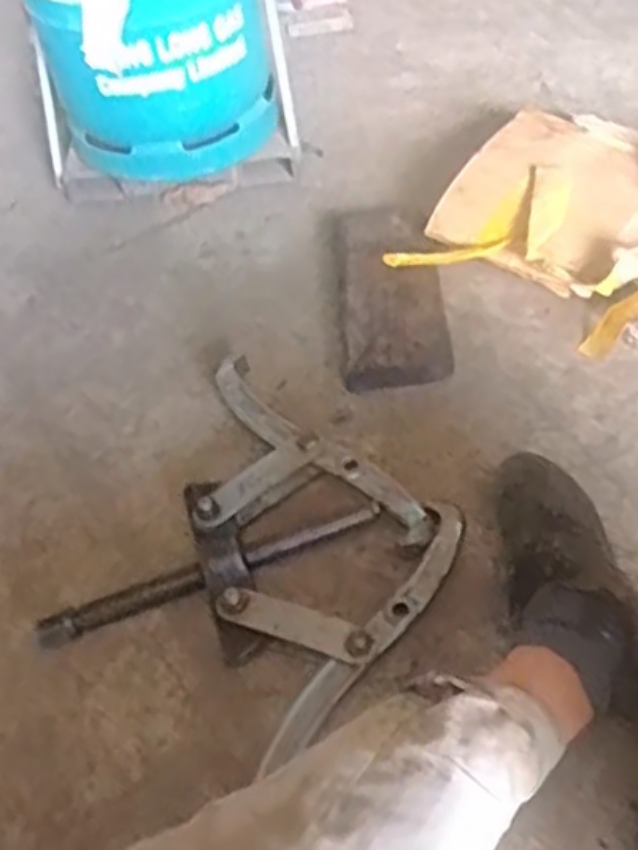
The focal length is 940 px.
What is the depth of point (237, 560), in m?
0.88
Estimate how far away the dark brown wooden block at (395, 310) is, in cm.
113.8
